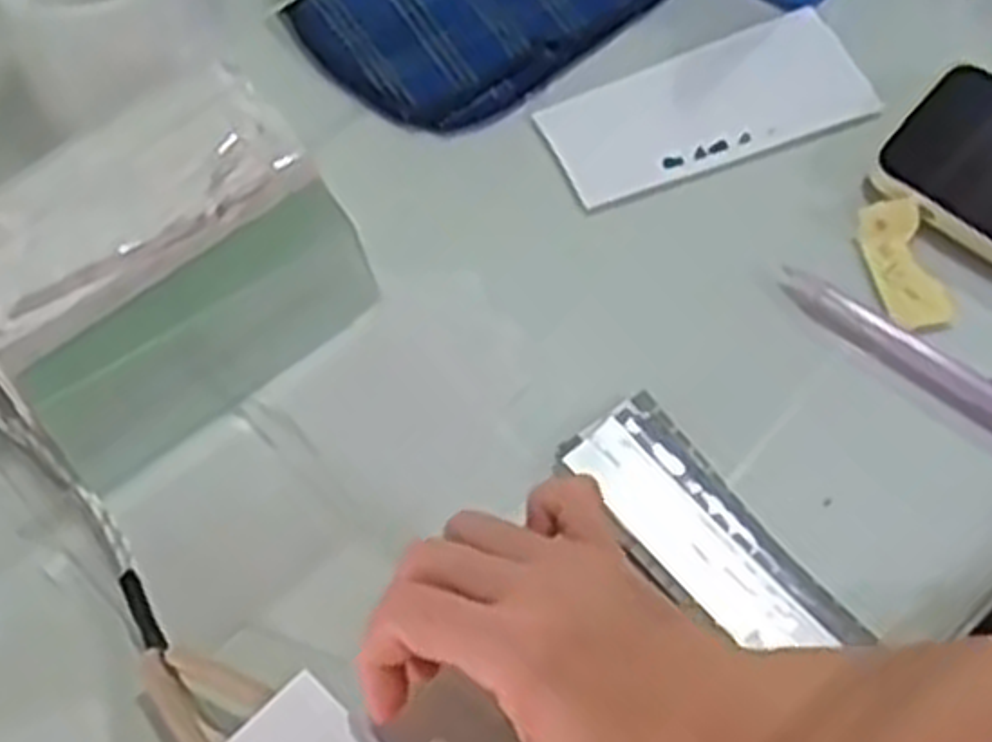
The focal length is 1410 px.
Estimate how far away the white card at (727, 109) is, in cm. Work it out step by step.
Endpoints: (555, 158), (852, 58)
Actual size: about 13.8 cm
Apparent size = sqrt((852 - 555)^2 + (158 - 58)^2) = 313 px
Depth = focal length * actual size / apparent size = 1410 * 13.8 / 313 = 62.2 cm
